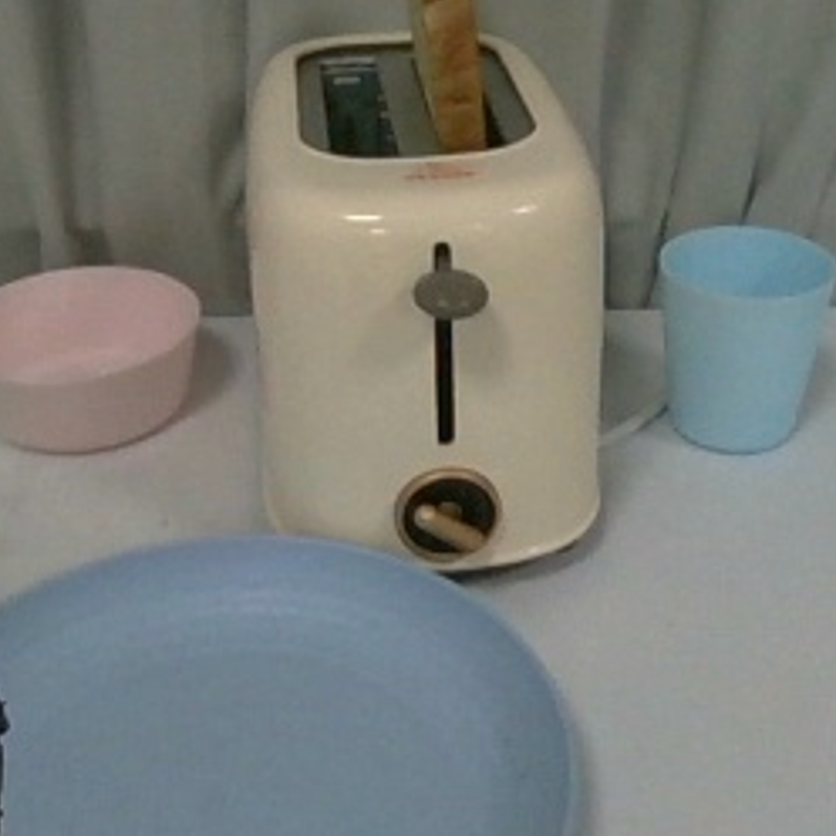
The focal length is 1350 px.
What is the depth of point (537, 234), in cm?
45.8
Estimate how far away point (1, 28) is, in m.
0.611
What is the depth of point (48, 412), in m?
0.599
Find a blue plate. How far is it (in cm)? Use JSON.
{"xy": [291, 773], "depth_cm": 43.5}
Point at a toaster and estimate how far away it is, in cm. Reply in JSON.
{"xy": [426, 278], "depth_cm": 44.4}
